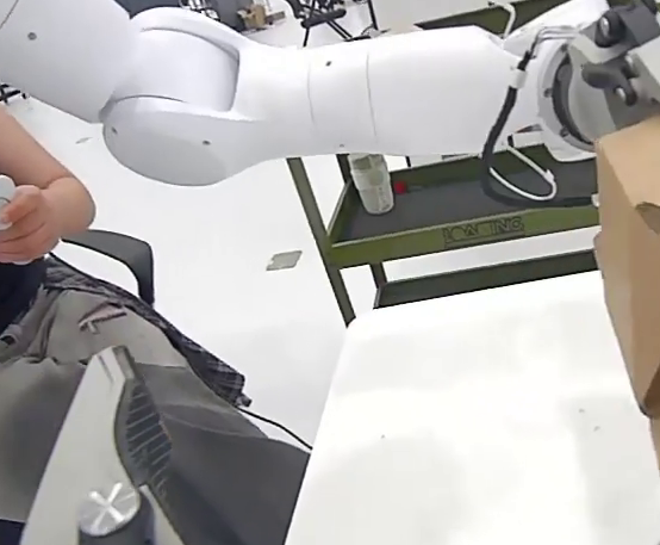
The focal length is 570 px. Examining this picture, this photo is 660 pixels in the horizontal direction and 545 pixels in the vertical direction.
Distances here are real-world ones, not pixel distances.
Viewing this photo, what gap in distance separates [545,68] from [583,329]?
28.8 centimetres

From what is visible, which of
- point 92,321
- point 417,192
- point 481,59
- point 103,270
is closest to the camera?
point 481,59

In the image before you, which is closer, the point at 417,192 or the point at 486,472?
the point at 486,472

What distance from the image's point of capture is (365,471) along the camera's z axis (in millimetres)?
480

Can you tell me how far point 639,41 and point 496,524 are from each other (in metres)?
0.329

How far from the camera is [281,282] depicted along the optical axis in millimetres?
2012

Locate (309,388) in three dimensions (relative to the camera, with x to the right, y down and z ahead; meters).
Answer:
(-0.068, 0.306, 1.505)

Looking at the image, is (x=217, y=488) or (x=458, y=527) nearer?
(x=458, y=527)

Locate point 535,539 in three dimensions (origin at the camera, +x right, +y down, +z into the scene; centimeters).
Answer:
(13.7, 18.8, 36.6)

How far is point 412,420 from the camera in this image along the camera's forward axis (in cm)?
50.7

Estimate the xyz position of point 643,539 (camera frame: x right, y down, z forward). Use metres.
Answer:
(0.203, 0.179, 0.333)

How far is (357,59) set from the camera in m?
0.416

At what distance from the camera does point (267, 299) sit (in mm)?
1952

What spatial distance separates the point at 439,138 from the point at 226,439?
445 millimetres

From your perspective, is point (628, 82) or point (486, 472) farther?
point (486, 472)

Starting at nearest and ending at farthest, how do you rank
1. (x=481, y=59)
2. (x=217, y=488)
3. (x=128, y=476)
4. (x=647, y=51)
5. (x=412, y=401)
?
1. (x=128, y=476)
2. (x=647, y=51)
3. (x=481, y=59)
4. (x=412, y=401)
5. (x=217, y=488)

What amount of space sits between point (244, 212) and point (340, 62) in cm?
225.6

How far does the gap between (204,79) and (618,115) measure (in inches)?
12.38

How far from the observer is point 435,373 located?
0.547m

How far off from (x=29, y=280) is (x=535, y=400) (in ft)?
2.427

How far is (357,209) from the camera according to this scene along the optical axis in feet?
4.285

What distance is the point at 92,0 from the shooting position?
42.2cm

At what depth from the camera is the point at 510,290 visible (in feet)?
1.998
